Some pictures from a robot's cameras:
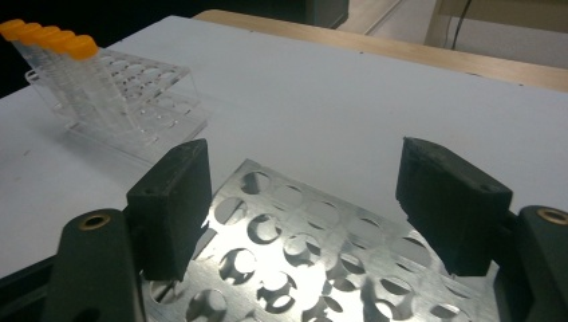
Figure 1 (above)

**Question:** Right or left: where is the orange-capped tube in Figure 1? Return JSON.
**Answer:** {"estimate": "left"}

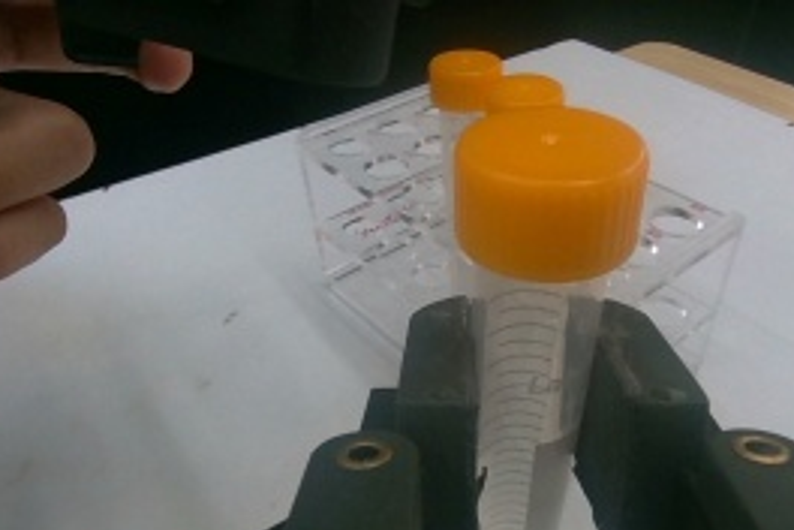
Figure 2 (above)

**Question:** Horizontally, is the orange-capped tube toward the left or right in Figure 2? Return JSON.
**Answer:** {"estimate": "right"}

